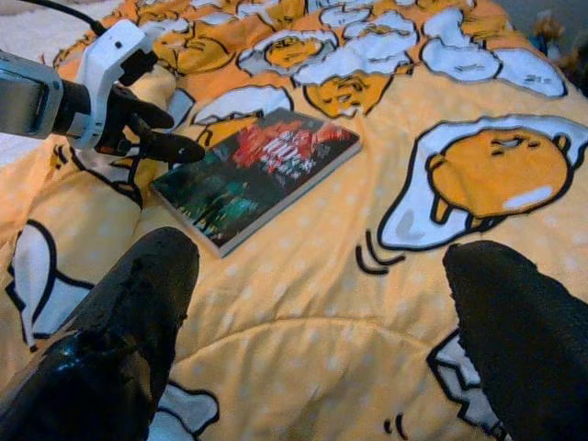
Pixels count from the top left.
What's the range from the camera to the surface at (328,213)? A rough figure will do.
35 centimeters
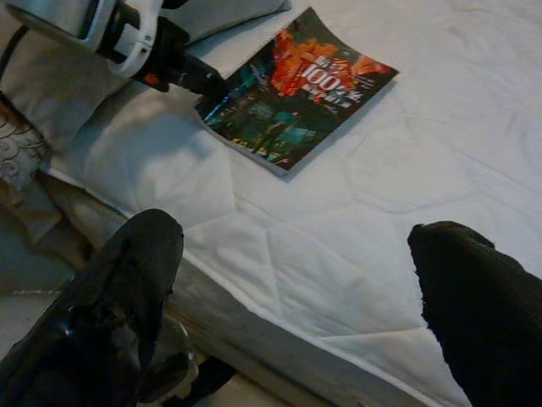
What's the range from the camera to the surface at (450,46)? A rough figure will do.
46 centimeters
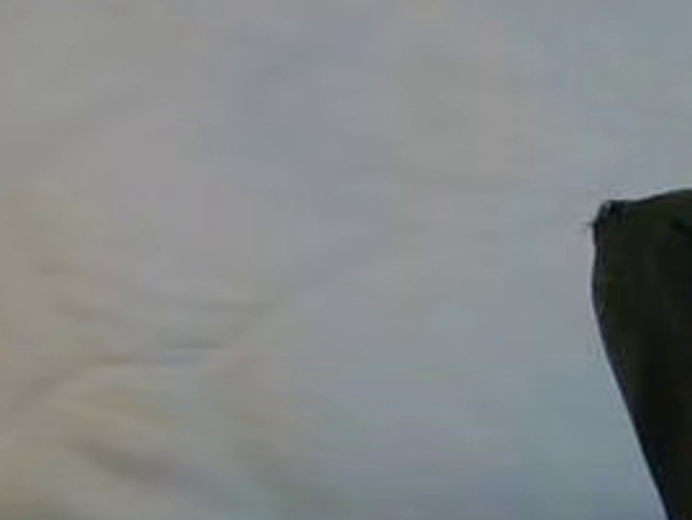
What's the range from the camera to the surface at (70,78)? A rough figure will do.
41 centimeters
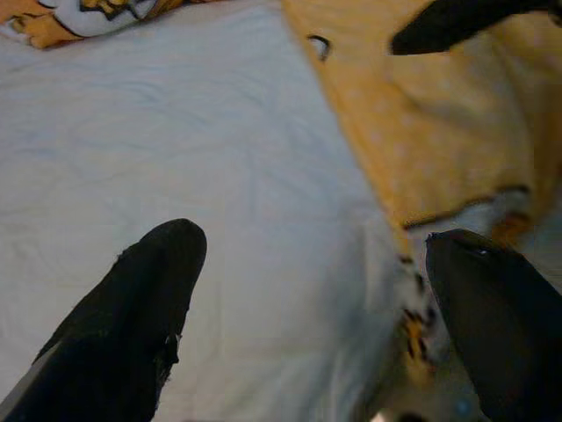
What's the range from the camera to the surface at (101,170)? A rough figure will do.
38 centimeters
